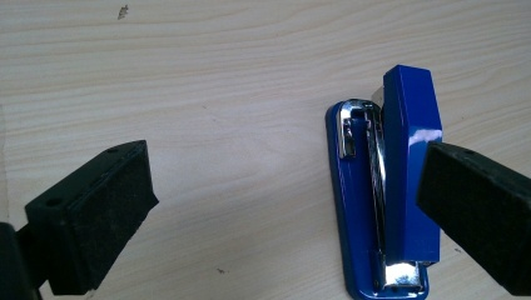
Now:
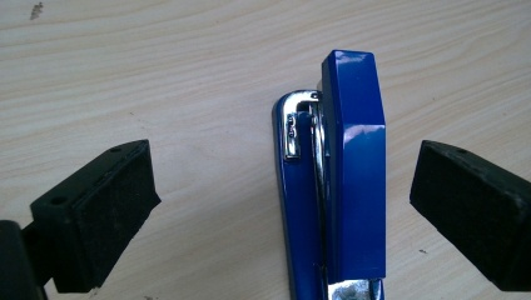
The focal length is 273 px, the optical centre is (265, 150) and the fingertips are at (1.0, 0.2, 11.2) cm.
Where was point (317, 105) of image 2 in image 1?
[371, 113]
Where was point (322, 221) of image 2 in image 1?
[378, 212]
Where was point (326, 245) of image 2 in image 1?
[384, 232]
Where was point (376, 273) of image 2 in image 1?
[432, 256]
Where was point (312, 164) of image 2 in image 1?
[368, 163]
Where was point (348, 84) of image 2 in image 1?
[411, 93]
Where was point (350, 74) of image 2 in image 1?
[412, 85]
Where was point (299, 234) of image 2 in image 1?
[355, 223]
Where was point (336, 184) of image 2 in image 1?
[399, 179]
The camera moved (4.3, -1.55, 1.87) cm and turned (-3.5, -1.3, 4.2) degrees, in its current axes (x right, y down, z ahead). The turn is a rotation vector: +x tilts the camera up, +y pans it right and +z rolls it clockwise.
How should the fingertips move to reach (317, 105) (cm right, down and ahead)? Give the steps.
Match in image 1: (371, 113)
Lens distortion: small
With the camera's turn undone = (371, 113) rotated by (3.5, 1.3, -4.2) degrees = (376, 87)
Disparity in x = 376 - 317 = 59 px
Pixels from centre = 376 - 265 = 111 px
Depth = (focal length · move right - pixels from centre · move ahead) / disparity = (273 · 4.3 - 111 · 1.87) / 59 = (1173.9 - 207.57) / 59 = 966.33 / 59 = 16.4 cm
Right of the camera = (x - centre x) · depth / focal length = (317 - 265) · 16.4 / 273 = 3.1 cm
Down from the camera = (y - centre y) · depth / focal length = (105 - 150) · 16.4 / 273 = -2.7 cm
Offset = (right, down, depth) - fingertips = (3.1, -2.7, 16.4) - (1.0, 0.2, 11.2) = (2.1, -2.9, 5.2) cm
Is that point where the fingertips would close? no
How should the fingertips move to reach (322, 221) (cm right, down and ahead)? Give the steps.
Match in image 1: (378, 212)
Lens distortion: small
With the camera's turn undone = (378, 212) rotated by (3.5, 1.3, -4.2) degrees = (388, 187)
Disparity in x = 388 - 322 = 66 px
Pixels from centre = 388 - 265 = 123 px
Depth = (focal length · move right - pixels from centre · move ahead) / disparity = (273 · 4.3 - 123 · 1.87) / 66 = (1173.9 - 230.01) / 66 = 943.89 / 66 = 14.3 cm
Right of the camera = (x - centre x) · depth / focal length = (322 - 265) · 14.3 / 273 = 3.0 cm
Down from the camera = (y - centre y) · depth / focal length = (221 - 150) · 14.3 / 273 = 3.7 cm
Offset = (right, down, depth) - fingertips = (3.0, 3.7, 14.3) - (1.0, 0.2, 11.2) = (2.0, 3.5, 3.1) cm
Is that point where the fingertips would close? no
